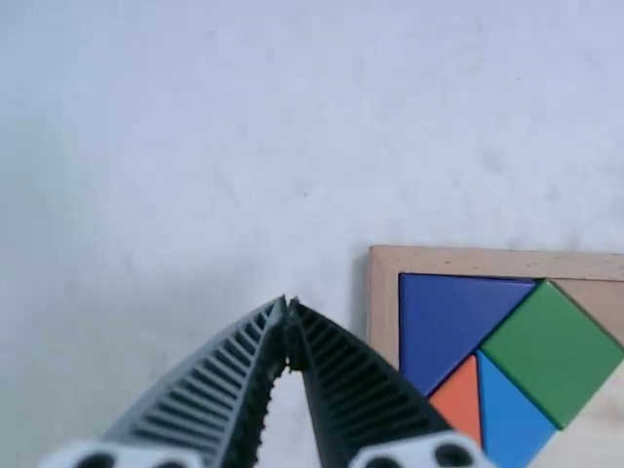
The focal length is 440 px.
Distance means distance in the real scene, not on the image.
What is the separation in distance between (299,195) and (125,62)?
8.7 centimetres

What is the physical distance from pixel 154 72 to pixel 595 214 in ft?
0.56

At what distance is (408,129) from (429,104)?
0.045 feet

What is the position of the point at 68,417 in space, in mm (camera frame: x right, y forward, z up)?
(-73, 139, -59)

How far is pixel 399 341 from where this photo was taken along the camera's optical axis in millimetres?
137

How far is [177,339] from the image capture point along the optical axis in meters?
0.14

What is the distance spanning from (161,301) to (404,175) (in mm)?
95

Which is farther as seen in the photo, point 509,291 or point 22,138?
point 22,138

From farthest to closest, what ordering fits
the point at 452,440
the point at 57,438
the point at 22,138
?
the point at 22,138 → the point at 57,438 → the point at 452,440

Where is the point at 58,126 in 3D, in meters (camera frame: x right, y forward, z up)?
(-0.090, 0.165, 0.038)

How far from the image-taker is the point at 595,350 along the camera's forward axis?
134 millimetres

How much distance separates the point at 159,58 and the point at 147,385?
0.12 m

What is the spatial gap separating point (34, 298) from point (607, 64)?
22.9cm

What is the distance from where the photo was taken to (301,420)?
0.454 ft

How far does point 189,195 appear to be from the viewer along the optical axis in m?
0.16

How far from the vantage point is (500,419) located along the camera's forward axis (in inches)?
5.06

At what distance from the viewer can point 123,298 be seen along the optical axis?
0.485 ft

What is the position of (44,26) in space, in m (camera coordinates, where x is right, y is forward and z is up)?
(-0.103, 0.177, 0.081)

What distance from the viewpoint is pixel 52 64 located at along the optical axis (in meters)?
0.17

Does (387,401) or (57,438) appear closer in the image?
(387,401)

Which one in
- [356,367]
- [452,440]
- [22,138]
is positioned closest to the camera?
[452,440]

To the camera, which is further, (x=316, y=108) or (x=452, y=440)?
(x=316, y=108)

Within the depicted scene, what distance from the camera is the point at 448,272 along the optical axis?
0.14 m
